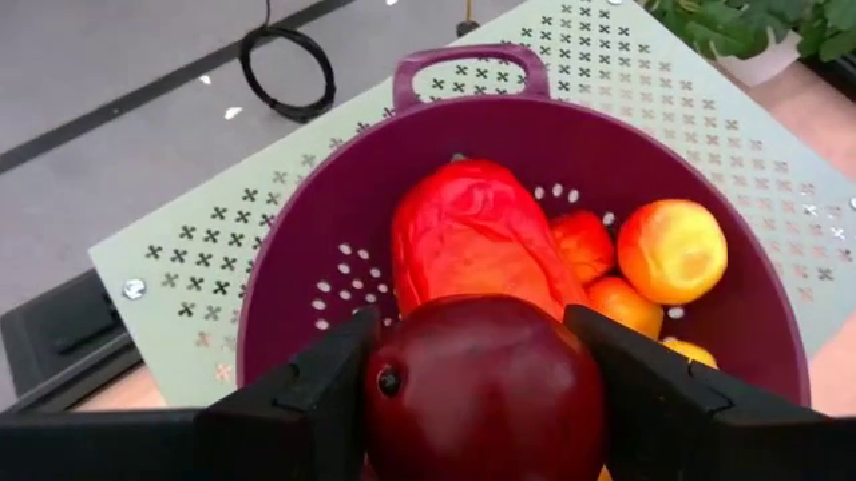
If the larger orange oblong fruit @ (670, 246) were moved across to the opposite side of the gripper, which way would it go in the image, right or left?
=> Left
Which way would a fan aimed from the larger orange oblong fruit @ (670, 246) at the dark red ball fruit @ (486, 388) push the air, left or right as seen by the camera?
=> Left
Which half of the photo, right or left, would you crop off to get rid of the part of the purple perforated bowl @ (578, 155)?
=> Right
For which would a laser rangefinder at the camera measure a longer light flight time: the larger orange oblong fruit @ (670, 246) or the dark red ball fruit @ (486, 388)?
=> The larger orange oblong fruit
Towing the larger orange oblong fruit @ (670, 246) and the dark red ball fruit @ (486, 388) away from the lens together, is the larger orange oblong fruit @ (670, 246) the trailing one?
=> No
